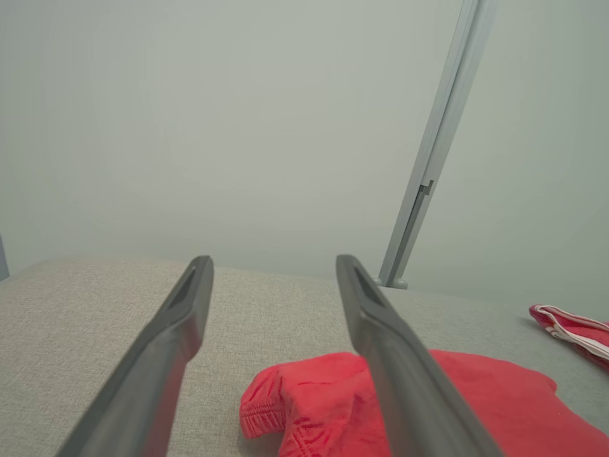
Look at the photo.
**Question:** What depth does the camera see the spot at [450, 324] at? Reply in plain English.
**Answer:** Somewhere near 41.6 cm.

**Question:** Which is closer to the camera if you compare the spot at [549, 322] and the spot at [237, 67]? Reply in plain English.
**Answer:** The spot at [549, 322] is closer to the camera.

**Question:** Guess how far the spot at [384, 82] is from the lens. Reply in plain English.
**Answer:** 63.3 cm or so.

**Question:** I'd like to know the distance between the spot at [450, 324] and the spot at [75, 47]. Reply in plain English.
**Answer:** roughly 76.7 cm

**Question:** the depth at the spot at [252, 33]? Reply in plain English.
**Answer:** Maybe 56.4 cm.

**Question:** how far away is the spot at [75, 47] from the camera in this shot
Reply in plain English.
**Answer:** Roughly 52.5 cm from the viewpoint.

